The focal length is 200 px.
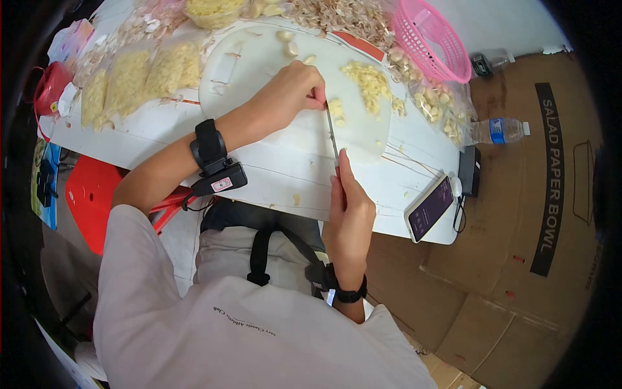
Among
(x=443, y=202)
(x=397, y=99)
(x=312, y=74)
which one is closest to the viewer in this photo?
(x=312, y=74)

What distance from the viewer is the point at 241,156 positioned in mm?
261

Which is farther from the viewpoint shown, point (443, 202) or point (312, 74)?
point (443, 202)

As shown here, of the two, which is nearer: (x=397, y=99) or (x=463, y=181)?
(x=397, y=99)

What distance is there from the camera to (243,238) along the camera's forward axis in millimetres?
363

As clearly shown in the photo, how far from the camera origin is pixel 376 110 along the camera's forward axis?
30.8 centimetres

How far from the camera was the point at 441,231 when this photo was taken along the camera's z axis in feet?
1.42

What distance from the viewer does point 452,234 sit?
0.42 meters

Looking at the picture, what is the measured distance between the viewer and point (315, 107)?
0.854 feet

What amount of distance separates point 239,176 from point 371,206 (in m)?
0.16

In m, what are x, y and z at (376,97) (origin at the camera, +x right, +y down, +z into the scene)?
(0.123, -0.170, 0.304)

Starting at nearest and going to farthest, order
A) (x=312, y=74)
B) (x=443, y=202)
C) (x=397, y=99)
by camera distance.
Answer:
(x=312, y=74)
(x=397, y=99)
(x=443, y=202)

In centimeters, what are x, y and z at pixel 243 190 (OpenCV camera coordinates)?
(-8.5, -0.5, 26.5)

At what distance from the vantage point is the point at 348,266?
9.44 inches

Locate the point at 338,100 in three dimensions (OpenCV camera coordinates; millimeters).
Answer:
(52, -150, 288)

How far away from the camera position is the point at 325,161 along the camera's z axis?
0.988ft

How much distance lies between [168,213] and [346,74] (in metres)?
0.79

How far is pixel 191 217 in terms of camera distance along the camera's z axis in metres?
0.88

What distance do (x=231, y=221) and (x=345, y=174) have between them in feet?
0.86

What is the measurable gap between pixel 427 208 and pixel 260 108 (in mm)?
368

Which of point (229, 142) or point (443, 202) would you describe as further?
point (443, 202)

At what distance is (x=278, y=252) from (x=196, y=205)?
0.70 meters

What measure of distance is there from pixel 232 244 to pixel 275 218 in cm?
11.9
